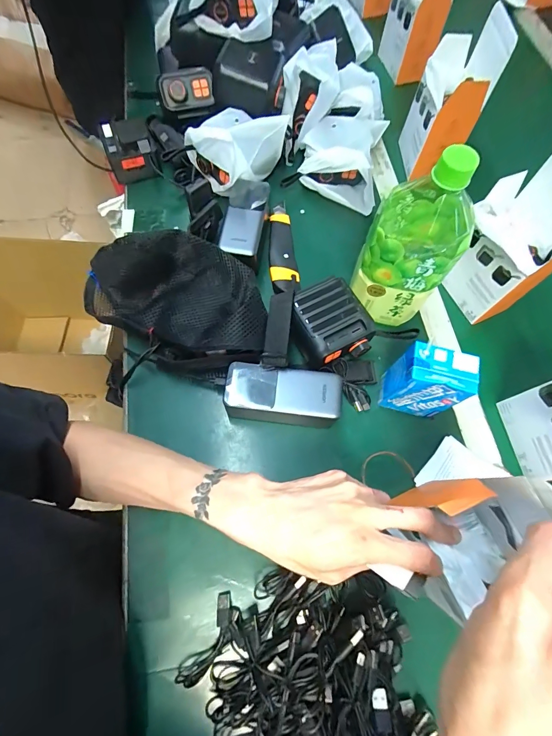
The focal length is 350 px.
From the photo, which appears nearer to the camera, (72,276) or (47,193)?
(72,276)

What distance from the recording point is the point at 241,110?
49.5 cm

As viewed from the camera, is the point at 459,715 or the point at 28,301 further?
the point at 28,301

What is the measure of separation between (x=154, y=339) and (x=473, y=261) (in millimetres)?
406

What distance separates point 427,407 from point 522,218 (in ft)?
0.778

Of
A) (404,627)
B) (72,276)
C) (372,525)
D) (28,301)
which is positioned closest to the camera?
(372,525)

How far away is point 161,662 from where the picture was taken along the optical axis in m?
0.331

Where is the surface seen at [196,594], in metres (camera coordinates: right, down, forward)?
(-0.082, 0.234, 0.357)

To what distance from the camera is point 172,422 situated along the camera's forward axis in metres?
0.429

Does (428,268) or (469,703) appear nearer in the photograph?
(469,703)

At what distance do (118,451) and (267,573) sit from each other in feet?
0.651

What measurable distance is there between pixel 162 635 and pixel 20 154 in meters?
1.734

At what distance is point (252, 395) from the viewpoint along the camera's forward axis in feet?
1.233

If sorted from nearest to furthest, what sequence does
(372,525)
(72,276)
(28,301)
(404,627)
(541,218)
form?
(372,525), (404,627), (541,218), (72,276), (28,301)

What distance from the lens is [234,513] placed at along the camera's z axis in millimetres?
287

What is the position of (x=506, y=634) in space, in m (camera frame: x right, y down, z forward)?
(0.109, 0.125, 0.163)

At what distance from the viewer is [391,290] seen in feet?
1.297

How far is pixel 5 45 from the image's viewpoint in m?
1.243

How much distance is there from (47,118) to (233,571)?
1.938 metres

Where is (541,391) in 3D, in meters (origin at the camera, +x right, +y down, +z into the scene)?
(0.282, 0.024, 0.367)

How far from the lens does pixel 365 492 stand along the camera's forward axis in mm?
293

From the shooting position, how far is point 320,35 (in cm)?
53.1

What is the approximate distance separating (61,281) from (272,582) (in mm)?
1055
